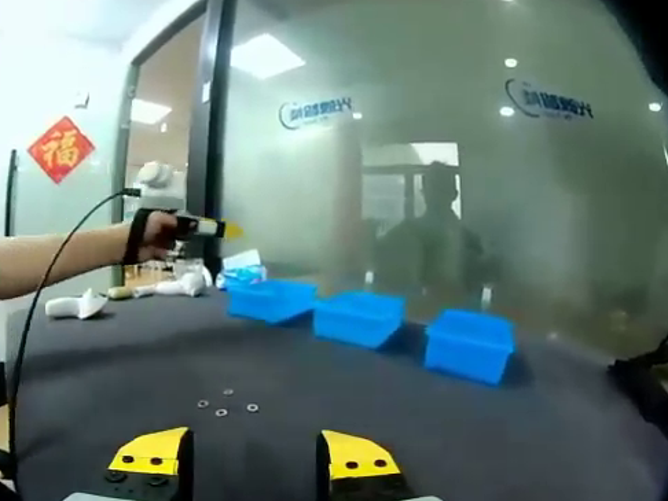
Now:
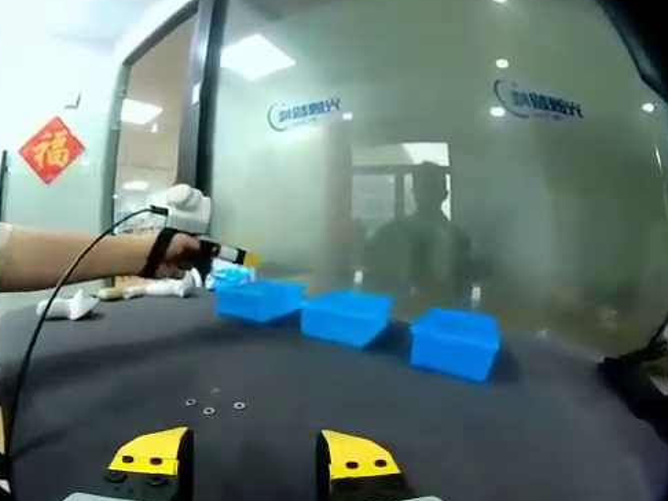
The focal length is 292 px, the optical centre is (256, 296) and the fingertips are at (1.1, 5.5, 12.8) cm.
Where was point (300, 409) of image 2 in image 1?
[310, 411]
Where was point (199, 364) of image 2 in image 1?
[210, 364]
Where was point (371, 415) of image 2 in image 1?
[380, 416]
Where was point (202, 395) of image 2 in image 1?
[214, 397]
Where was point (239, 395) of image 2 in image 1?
[252, 396]
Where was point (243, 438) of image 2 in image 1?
[247, 439]
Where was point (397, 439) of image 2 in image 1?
[401, 440]
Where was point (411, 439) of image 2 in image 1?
[418, 440]
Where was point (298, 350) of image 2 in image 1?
[310, 351]
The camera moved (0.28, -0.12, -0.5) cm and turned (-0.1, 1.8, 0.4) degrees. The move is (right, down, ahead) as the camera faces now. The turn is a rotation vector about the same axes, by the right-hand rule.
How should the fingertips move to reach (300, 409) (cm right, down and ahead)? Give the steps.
Match in image 1: (310, 411)
Lens distortion: small
Without the rotation = (310, 411) rotated by (0.1, -1.8, -0.4) degrees = (301, 409)
Disparity in x = 301 - 300 = 1 px, too small to triangulate
Depth by eye ≈ 24.7 cm
Right of the camera ≈ 4.0 cm
Down from the camera ≈ 10.3 cm
Offset = (right, down, depth) - fingertips = (4.0, 10.3, 24.7) - (1.1, 5.5, 12.8) = (2.9, 4.8, 11.9) cm
Would closing now pinch that exact spot? no
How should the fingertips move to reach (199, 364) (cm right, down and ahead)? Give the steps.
Match in image 1: (210, 364)
Lens distortion: small
Without the rotation = (210, 364) rotated by (0.1, -1.8, -0.4) degrees = (201, 364)
Disparity in x = 201 - 199 = 2 px, too small to triangulate
Depth by eye ≈ 34.0 cm
Right of the camera ≈ -6.8 cm
Down from the camera ≈ 8.3 cm
Offset = (right, down, depth) - fingertips = (-6.8, 8.3, 34.0) - (1.1, 5.5, 12.8) = (-7.9, 2.8, 21.2) cm
Would closing now pinch that exact spot? no
